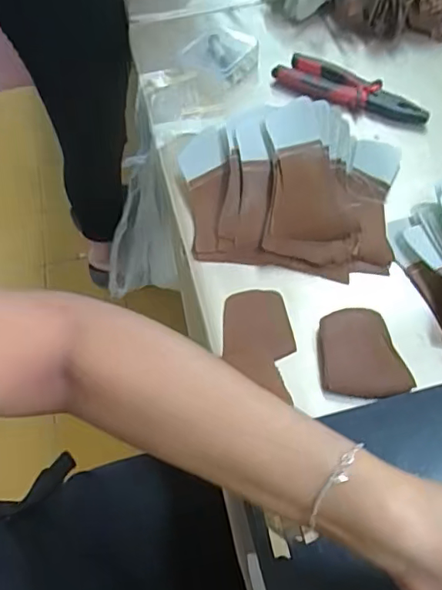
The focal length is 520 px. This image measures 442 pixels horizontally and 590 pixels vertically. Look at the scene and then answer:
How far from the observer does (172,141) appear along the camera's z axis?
0.583m

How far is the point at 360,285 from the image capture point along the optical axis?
1.520ft

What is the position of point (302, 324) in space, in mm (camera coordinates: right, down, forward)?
(71, 26, 445)

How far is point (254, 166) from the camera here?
49.5 cm

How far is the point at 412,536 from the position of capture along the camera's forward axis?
199 mm

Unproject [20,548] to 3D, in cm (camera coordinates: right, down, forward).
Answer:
(-16.3, 20.7, 41.8)

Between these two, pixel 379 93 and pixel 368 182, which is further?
pixel 379 93

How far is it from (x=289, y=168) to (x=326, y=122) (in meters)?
0.072

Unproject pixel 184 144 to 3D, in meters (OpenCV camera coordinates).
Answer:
(-0.038, -0.160, 0.573)

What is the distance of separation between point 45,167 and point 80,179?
0.739 meters

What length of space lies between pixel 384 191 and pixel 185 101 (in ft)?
0.849

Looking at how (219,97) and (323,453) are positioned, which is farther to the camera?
(219,97)

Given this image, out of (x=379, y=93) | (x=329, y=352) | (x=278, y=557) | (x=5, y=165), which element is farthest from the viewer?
(x=5, y=165)

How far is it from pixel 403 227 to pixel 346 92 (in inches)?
7.77

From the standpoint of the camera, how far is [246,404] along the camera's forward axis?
0.817 feet

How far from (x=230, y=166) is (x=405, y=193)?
19.3 centimetres

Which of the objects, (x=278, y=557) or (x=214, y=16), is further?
(x=214, y=16)

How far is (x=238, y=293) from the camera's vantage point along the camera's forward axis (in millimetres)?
470

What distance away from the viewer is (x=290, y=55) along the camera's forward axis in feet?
2.131

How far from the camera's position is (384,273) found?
1.541 feet

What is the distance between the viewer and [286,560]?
0.320 metres

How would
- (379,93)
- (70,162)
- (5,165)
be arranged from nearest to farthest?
1. (379,93)
2. (70,162)
3. (5,165)

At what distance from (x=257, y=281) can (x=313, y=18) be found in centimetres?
40.9
